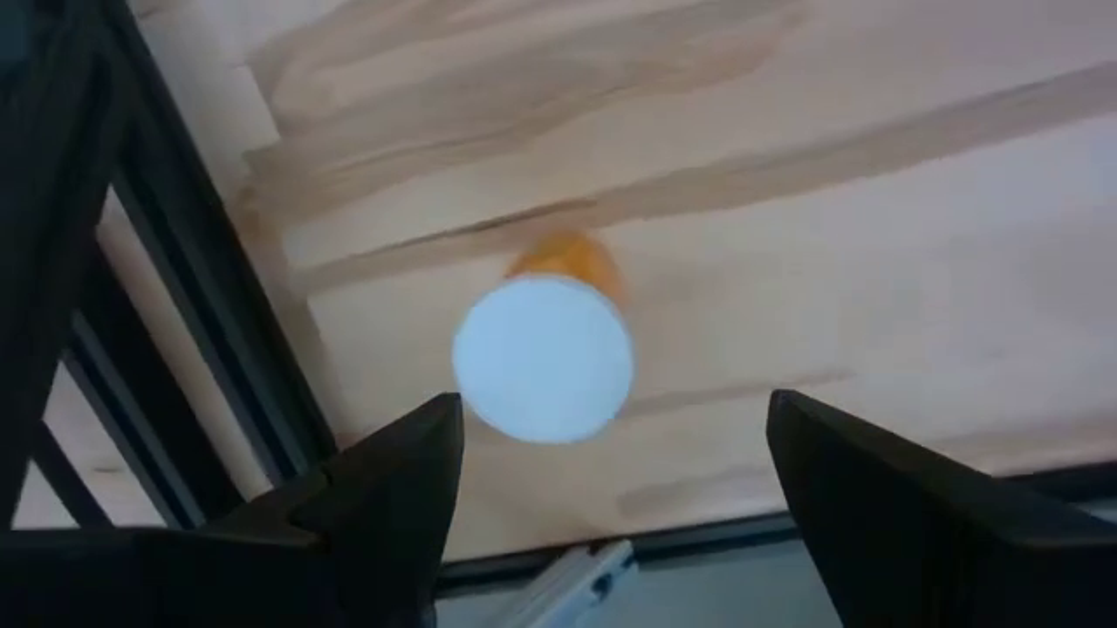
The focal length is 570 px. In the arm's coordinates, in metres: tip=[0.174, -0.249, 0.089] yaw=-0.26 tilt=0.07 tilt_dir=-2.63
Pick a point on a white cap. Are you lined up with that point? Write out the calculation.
White cap: pixel (543, 356)
Spot straight below the gripper: (612, 344)
Gap right in the picture ~ -0.018 m
Gap up in the picture ~ -0.004 m
Picture right, in the arm's axes = (cos(yaw), sin(yaw)) = (cos(-0.26), sin(-0.26)) = (0.966, -0.257)
Picture up, in the arm's axes = (-sin(yaw), cos(yaw)) = (0.257, 0.966)
Move = gap right * picture right + gap up * picture up = -0.018 * (0.966, -0.257) + (-0.004) * (0.257, 0.966) = (-0.018, 0.001) m
New position = tip + move = (0.174, -0.249) + (-0.018, 0.001) = (0.156, -0.248) m
Length of the move = sqrt((-0.018)**2 + 0.001**2) = 0.018 m
Lined up (within 0.02 m)? 0.018 < 0.02, so yes
